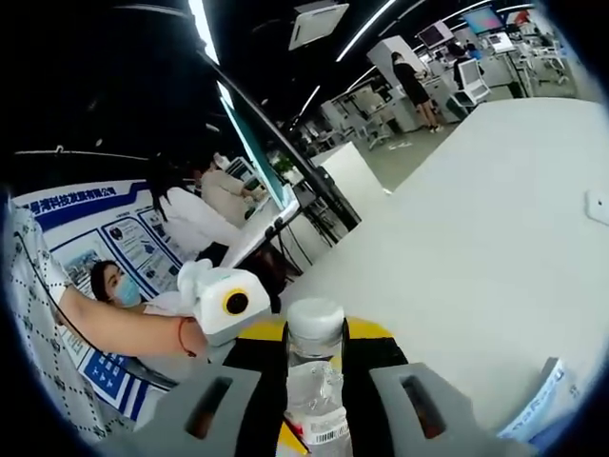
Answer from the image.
- Please report the distance between the lens and pixel (313, 91). Reply in plain English.
- I'd estimate 4.34m.
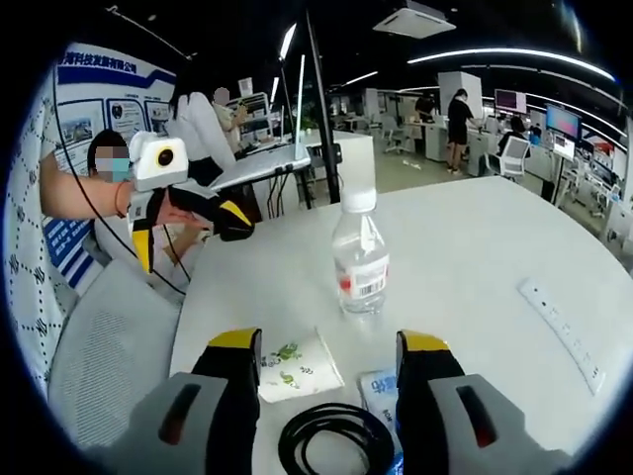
- Please report the distance between the lens and pixel (376, 87). Reply in plain English.
- I'd estimate 4.14m.
